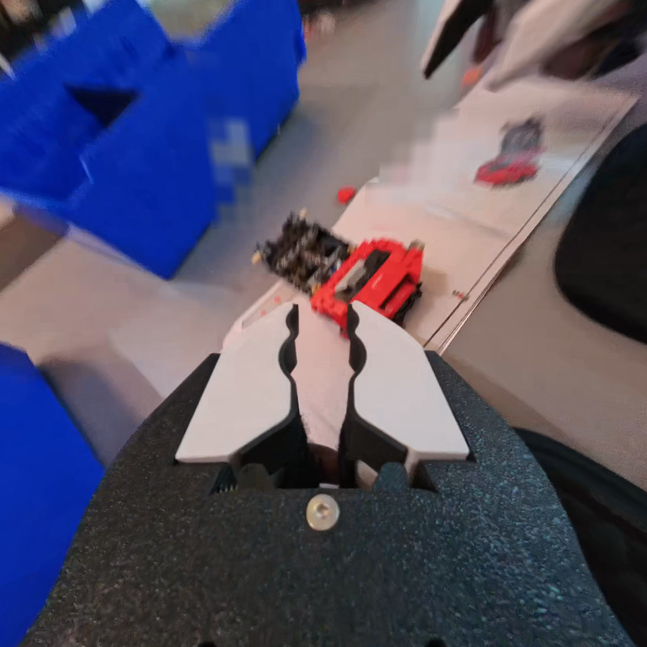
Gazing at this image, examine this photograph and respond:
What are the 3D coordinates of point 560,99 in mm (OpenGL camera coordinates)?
(214, 202, -245)

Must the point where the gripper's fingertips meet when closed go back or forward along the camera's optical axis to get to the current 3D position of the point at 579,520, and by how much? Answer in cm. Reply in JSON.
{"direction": "back", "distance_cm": 2.9}

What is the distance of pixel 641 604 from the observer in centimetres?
10.1

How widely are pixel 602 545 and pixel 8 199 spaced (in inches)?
14.99

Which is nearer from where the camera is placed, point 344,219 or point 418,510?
point 418,510

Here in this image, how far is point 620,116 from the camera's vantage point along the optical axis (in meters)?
0.22

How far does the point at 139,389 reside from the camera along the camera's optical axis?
20.8 cm

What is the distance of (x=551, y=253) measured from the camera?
18.8cm

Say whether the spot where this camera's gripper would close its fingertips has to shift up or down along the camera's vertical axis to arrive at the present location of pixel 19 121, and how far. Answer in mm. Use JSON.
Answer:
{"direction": "up", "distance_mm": 187}

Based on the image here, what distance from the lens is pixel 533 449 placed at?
0.430 ft

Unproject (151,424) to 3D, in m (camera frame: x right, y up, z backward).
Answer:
(-0.045, -0.026, -0.071)

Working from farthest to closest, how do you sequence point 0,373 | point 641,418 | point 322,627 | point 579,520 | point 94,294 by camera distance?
point 94,294, point 0,373, point 641,418, point 579,520, point 322,627

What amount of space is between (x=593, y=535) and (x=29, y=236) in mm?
549

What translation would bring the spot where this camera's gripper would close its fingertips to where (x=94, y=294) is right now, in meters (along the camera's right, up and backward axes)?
(-0.221, 0.020, -0.119)

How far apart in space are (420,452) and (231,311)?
191mm

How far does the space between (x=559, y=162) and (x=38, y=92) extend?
482 mm

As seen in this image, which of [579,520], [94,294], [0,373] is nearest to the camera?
[579,520]

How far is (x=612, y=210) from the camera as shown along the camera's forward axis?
172mm

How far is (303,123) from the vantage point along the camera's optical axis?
0.31m

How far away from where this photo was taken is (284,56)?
0.885 feet

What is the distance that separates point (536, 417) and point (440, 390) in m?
0.11

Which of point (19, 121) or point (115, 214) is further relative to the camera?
point (19, 121)

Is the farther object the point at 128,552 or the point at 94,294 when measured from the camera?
the point at 94,294

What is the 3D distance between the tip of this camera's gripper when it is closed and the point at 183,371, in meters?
0.13

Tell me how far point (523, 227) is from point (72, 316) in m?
0.39

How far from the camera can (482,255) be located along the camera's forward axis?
19.6cm

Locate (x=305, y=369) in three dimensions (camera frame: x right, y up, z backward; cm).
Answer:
(-1.2, -3.2, -18.8)
